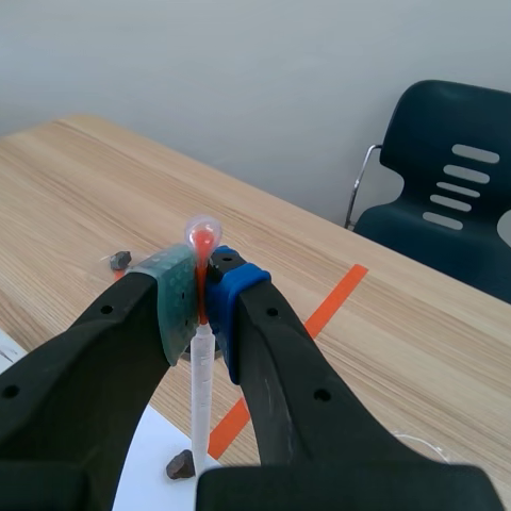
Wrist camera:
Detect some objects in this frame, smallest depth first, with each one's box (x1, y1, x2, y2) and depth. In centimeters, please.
dark brown rock: [166, 449, 195, 480]; 34.0 cm
orange tape strip: [209, 265, 368, 459]; 39.0 cm
dark brown rock: [110, 251, 132, 270]; 51.7 cm
clear plastic bag: [87, 246, 151, 294]; 51.9 cm

